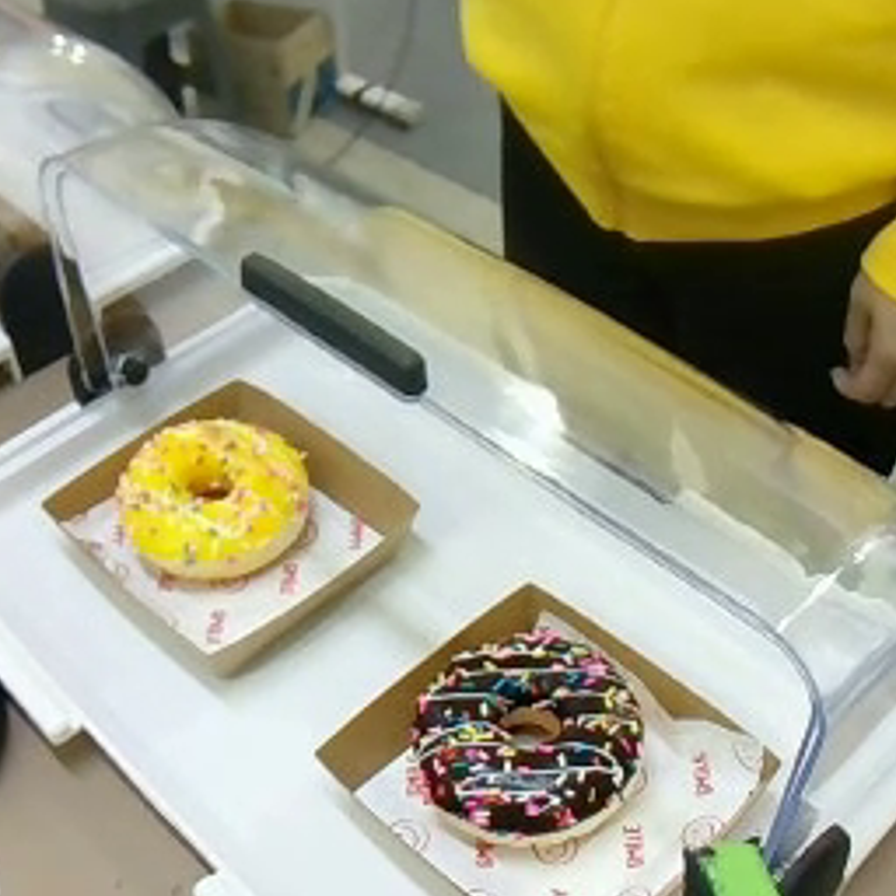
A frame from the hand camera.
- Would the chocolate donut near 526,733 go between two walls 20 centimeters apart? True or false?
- true
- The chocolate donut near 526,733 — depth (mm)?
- about 492 millimeters
